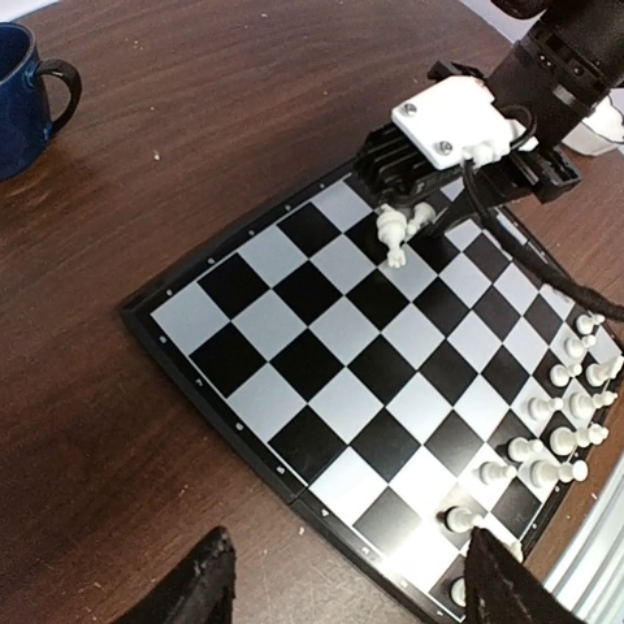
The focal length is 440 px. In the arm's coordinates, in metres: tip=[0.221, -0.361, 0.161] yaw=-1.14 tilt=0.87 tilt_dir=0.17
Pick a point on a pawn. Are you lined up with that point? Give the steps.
Pawn: at (541, 408)
Going straight down, the gripper lands at: (274, 520)
Error right in the image: about 0.170 m
Error up in the image: about 0.067 m
Image right, in the arm's axes = (cos(yaw), sin(yaw)) = (cos(-1.14), sin(-1.14)) = (0.418, -0.909)
Image up, in the arm's axes = (-sin(yaw), cos(yaw)) = (0.909, 0.418)
Move = error right * image right + error up * image up = 0.170 * (0.418, -0.909) + 0.067 * (0.909, 0.418) = (0.132, -0.127) m
Goal = tip + move = (0.221, -0.361) + (0.132, -0.127) = (0.353, -0.488) m
Length of the move = sqrt(0.132^2 + (-0.127)^2) = 0.183 m
Lined up (within 0.02 m)? 0.183 >= 0.02, so no
